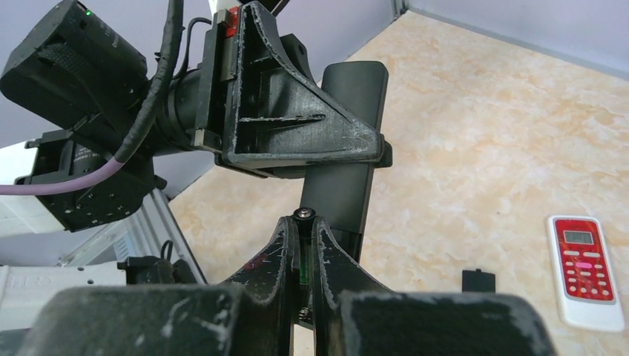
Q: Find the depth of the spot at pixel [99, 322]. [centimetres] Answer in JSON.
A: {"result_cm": 3.2}
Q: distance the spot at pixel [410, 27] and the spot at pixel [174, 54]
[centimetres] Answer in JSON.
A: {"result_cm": 69.1}
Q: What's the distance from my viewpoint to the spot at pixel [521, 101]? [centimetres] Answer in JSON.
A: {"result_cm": 52.8}
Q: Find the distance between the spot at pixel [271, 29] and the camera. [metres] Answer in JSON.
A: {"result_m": 0.194}
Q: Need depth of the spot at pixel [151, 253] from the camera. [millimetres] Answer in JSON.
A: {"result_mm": 601}
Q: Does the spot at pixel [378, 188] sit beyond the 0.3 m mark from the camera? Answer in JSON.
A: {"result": true}
